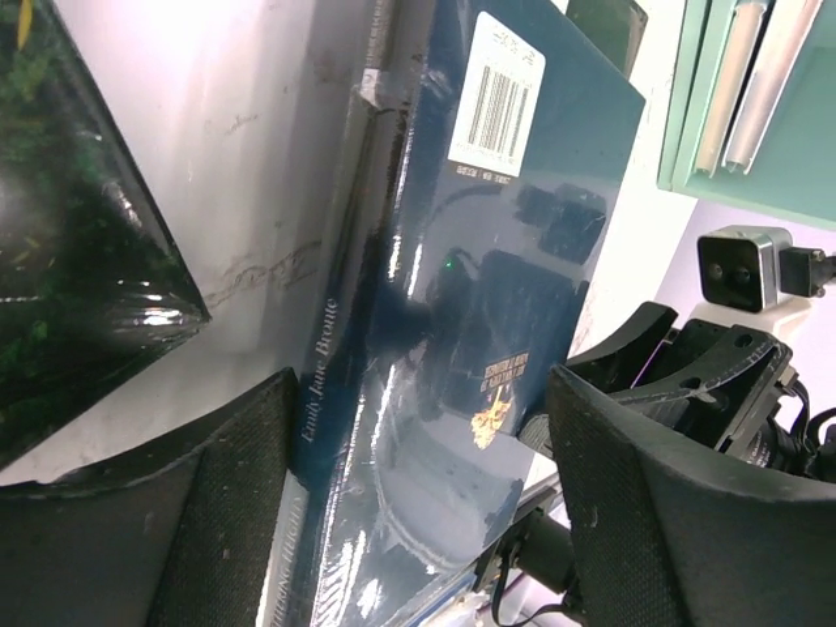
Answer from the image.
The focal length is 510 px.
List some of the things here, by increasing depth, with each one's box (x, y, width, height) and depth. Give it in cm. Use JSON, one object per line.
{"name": "dark green plastic package", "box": [0, 0, 209, 469], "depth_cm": 8.7}
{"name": "light green tray", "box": [658, 0, 178, 229], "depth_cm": 42.0}

